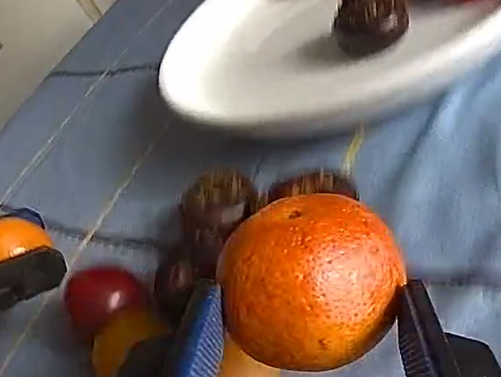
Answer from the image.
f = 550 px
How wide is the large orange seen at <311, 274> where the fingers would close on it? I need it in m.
0.041 m.
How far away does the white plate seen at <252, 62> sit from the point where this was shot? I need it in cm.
35.1 cm.
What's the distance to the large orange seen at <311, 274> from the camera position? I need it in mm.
111 mm.
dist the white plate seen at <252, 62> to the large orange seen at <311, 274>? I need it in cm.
25.7 cm.
